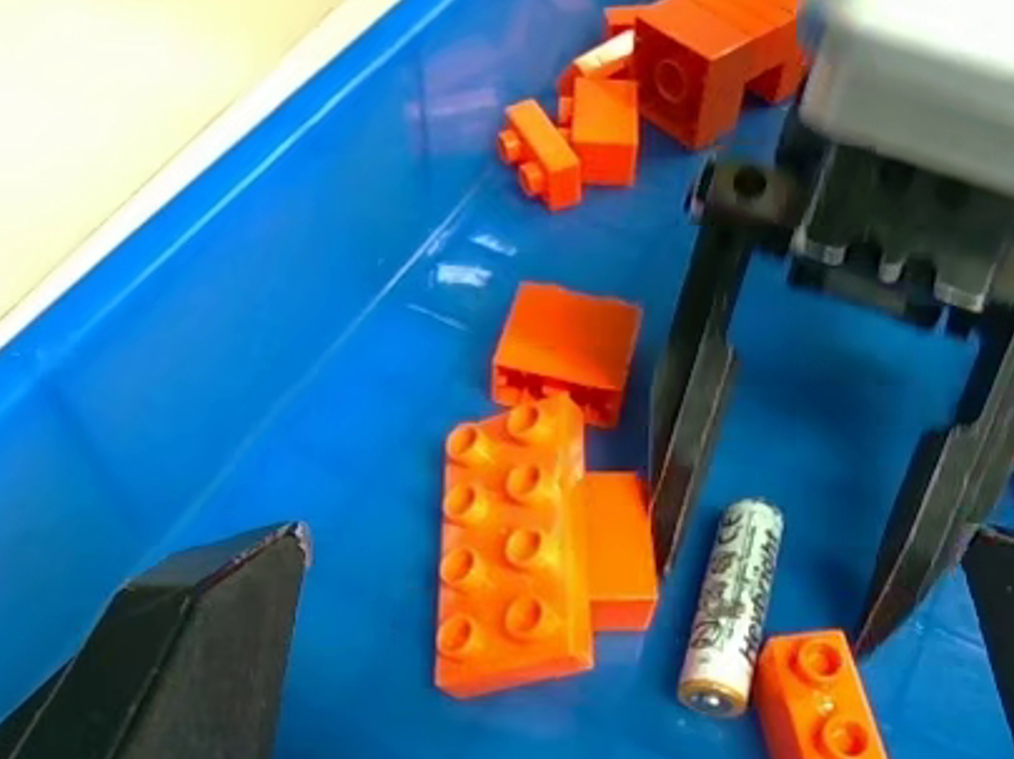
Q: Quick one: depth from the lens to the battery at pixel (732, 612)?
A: It's 0.183 meters away.
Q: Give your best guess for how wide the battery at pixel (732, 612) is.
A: roughly 0.012 meters
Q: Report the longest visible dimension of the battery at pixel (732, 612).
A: 0.043 meters.
